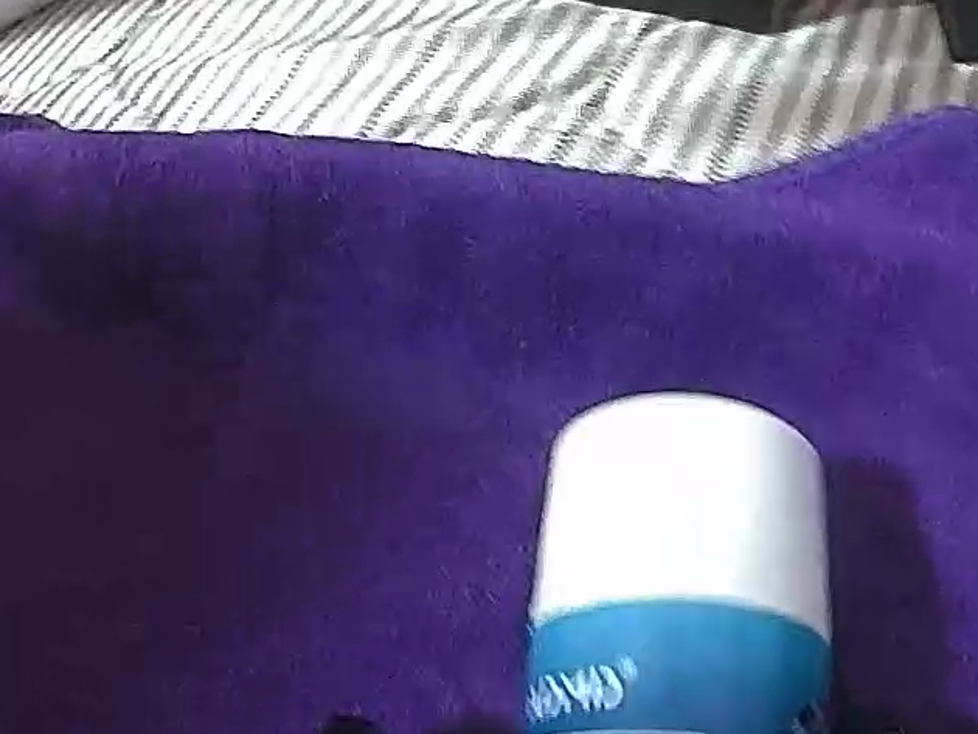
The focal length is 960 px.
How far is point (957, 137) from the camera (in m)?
0.137
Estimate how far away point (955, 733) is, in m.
0.123
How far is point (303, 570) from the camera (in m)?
0.143
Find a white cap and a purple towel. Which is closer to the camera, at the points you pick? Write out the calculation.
White cap: at (676, 497), depth ~ 10.7 cm
Purple towel: at (210, 483), depth ~ 15.2 cm
Compare the depths: 10.7 < 15.2
Answer: white cap
